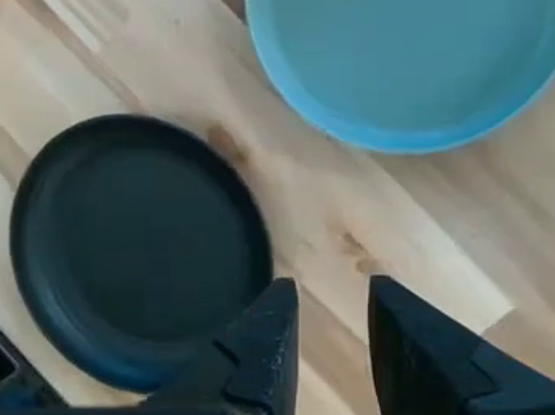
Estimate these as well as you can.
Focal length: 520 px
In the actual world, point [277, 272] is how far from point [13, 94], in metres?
About 0.23 metres apart.

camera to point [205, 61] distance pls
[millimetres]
Depth: 342 millimetres.

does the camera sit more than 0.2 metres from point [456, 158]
yes

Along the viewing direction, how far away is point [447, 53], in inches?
It's about 12 inches away.

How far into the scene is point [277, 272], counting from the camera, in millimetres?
Estimated at 356 millimetres.

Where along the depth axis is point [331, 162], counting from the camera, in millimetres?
Estimated at 333 millimetres.

